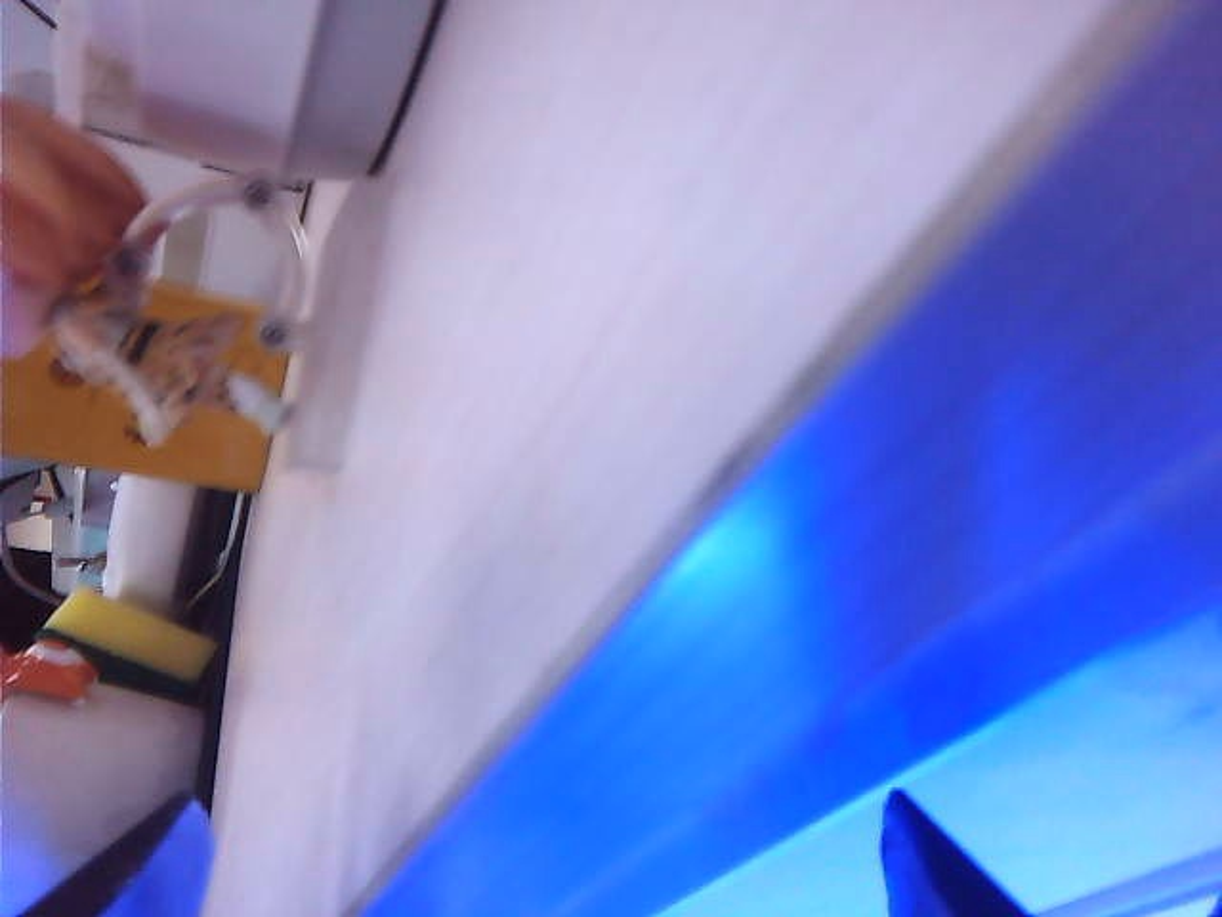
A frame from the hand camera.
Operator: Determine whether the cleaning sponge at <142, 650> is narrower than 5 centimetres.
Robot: yes
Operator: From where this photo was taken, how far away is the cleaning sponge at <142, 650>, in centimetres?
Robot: 39.8
